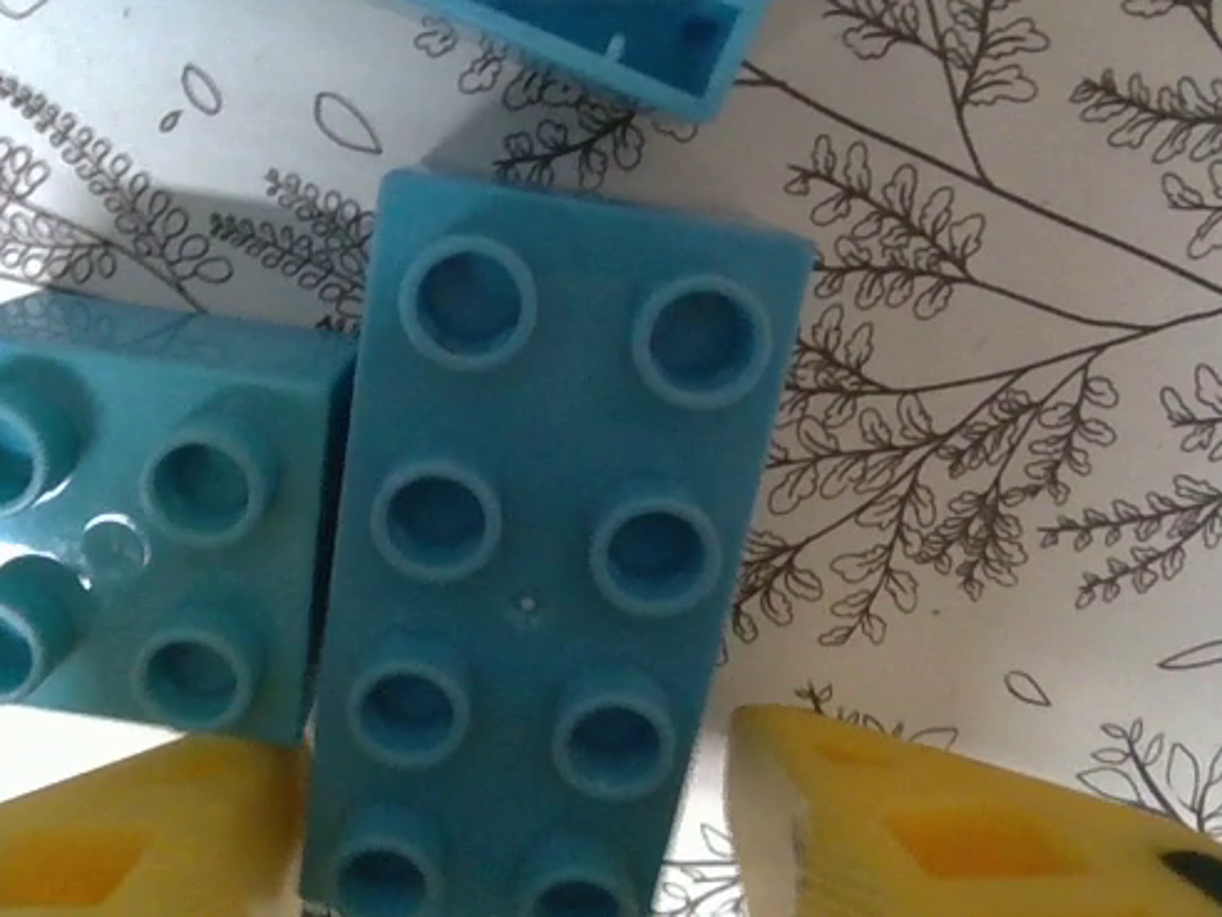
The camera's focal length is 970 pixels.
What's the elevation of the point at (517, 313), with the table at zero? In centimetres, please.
Roughly 2.0 centimeters.
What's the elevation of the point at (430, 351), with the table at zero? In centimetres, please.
Roughly 2.2 centimeters.
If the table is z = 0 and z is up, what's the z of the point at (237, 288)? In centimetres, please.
Roughly 0.0 centimeters.
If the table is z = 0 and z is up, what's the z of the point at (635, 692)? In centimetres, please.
Roughly 2.2 centimeters.
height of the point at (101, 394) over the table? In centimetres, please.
Roughly 1.9 centimeters.
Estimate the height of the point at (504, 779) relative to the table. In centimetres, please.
Roughly 2.0 centimeters.
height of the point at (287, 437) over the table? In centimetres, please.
Roughly 1.9 centimeters.
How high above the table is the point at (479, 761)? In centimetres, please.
Roughly 2.0 centimeters.
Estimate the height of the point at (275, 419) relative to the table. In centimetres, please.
Roughly 1.9 centimeters.
